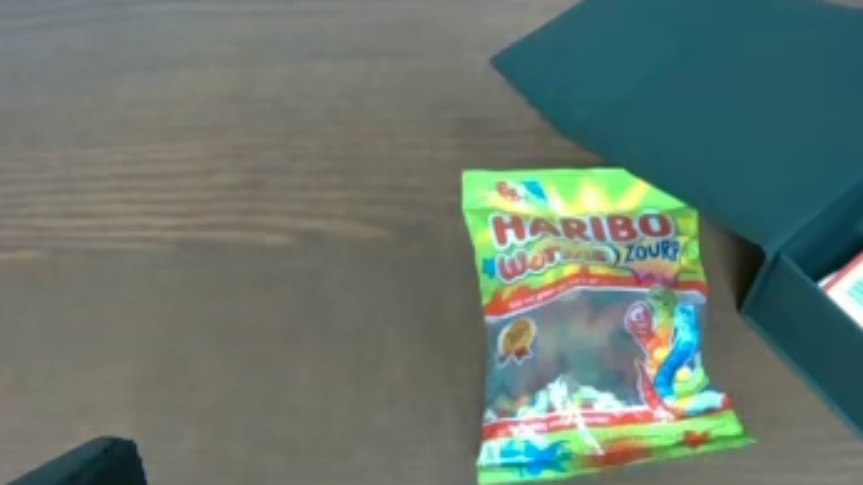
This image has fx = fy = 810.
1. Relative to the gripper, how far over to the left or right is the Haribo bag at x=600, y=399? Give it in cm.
right: 4.6 centimeters
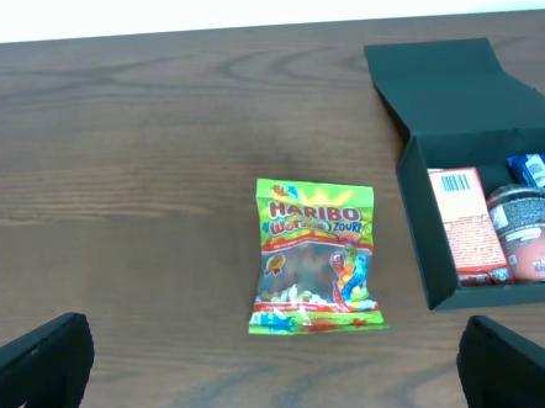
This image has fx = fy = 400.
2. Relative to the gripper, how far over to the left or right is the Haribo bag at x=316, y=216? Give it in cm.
right: 5.1 centimeters
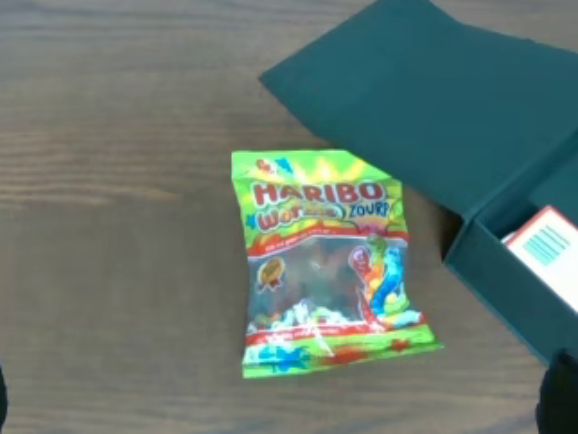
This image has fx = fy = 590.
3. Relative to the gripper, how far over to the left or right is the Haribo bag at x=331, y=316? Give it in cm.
right: 4.6 centimeters
